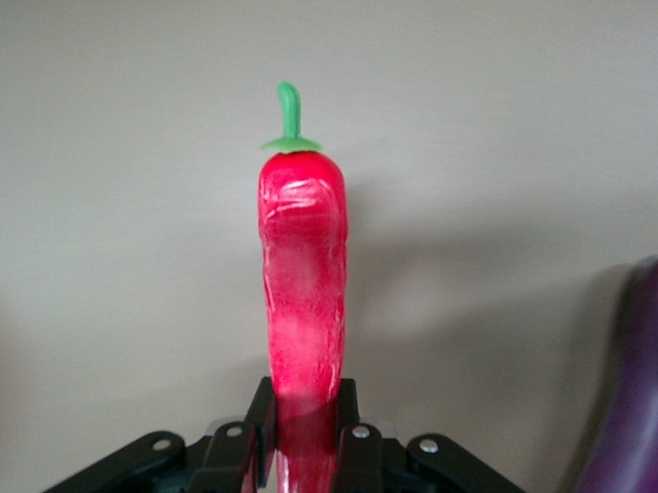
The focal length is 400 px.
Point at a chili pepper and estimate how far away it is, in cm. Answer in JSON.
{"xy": [302, 204], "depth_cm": 12.0}
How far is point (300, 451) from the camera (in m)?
0.141
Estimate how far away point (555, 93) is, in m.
0.192
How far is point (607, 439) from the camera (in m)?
0.191
